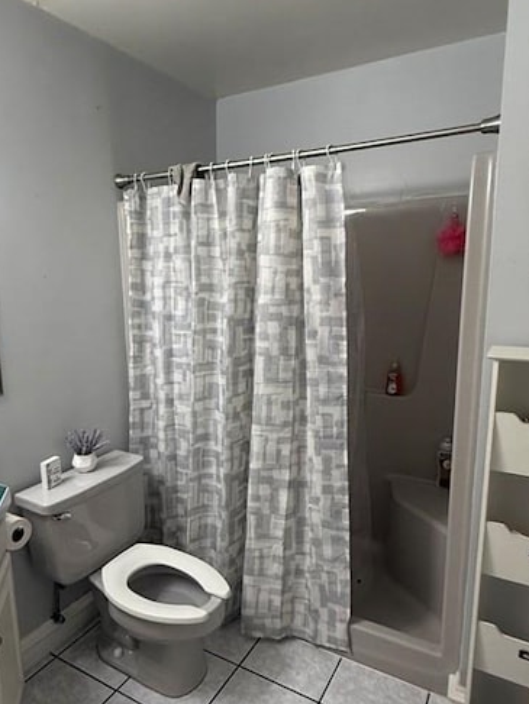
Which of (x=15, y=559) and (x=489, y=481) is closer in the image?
(x=489, y=481)

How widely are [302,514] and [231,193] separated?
4.12 ft

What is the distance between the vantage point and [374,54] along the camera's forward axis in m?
2.13

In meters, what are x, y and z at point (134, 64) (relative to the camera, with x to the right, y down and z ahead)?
(-0.56, -1.21, 2.06)

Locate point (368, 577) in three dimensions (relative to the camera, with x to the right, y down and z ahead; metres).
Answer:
(0.47, 1.05, 2.21)

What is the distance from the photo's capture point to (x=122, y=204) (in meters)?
2.01

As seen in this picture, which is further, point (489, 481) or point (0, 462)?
point (0, 462)

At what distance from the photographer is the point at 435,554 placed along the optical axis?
2.01m

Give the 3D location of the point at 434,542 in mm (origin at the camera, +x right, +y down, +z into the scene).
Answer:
(693, 799, 2023)

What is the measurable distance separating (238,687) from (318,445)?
908mm

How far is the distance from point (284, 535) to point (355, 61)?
2022mm

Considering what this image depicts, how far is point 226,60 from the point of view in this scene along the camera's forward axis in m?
2.12

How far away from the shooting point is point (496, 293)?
1435 millimetres

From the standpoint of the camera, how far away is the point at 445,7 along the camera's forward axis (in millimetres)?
1820

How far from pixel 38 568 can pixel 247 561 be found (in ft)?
2.57

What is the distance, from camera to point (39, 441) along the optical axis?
1.74m

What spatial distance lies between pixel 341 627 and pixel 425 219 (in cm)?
184

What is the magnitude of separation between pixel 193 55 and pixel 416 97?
0.96 m

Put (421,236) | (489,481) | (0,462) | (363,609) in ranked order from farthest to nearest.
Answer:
(421,236) > (363,609) > (0,462) > (489,481)

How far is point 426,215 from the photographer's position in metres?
2.38

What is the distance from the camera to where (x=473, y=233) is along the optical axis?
1481 millimetres

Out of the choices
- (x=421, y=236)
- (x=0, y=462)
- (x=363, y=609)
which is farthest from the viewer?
(x=421, y=236)

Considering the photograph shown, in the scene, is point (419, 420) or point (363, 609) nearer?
point (363, 609)
